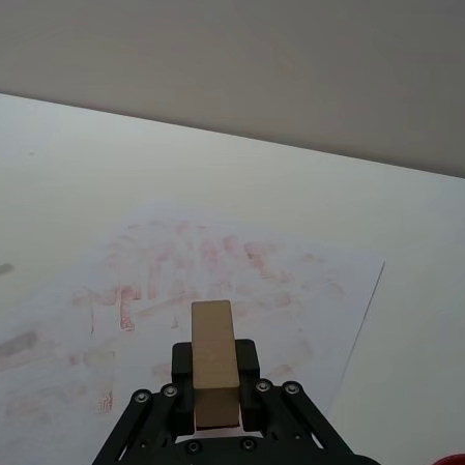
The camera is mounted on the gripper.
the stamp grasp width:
1.8 cm.
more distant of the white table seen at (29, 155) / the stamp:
The white table.
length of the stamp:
5.3 cm.
